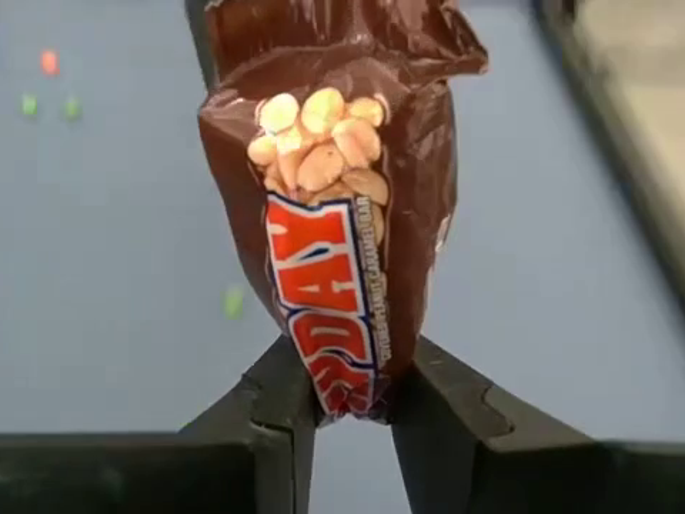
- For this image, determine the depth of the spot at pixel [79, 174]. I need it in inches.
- ~14.6 inches
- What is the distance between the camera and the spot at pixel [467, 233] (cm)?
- ~41.4 centimetres
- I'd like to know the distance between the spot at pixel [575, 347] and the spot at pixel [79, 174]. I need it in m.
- ~0.428 metres
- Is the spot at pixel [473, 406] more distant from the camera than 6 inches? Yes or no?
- No
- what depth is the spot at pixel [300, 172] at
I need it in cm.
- ~6.2 centimetres
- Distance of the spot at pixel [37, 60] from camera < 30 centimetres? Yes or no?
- No
